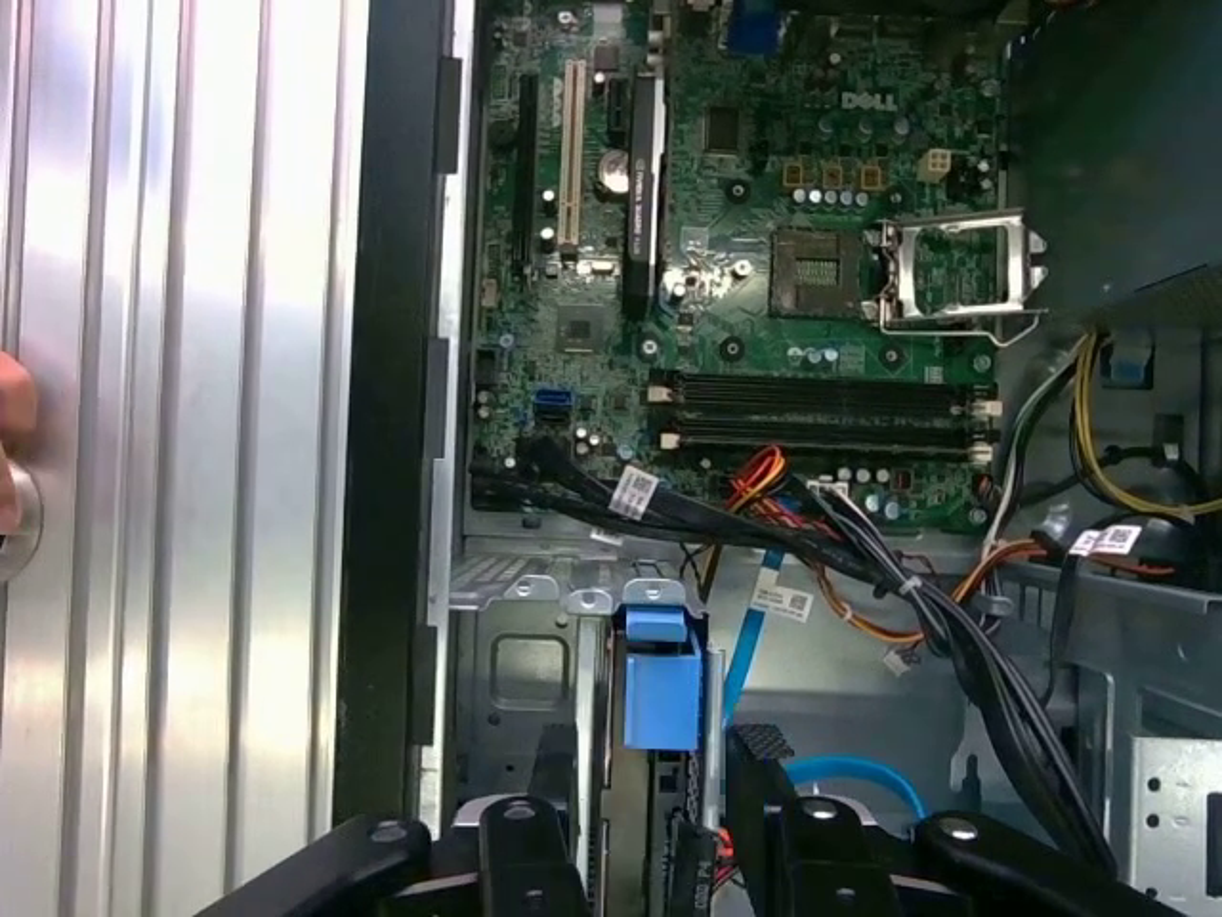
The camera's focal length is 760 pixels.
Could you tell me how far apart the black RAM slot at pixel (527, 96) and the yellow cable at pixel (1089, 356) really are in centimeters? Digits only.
28.3
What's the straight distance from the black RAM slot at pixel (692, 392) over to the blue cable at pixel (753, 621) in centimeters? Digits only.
10.5
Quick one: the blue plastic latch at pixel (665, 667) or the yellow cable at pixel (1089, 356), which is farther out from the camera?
yellow cable
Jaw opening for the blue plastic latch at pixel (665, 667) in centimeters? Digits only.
2.1
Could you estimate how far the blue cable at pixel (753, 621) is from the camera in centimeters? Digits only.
31.3
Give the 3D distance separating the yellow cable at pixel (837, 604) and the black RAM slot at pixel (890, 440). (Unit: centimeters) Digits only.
7.8
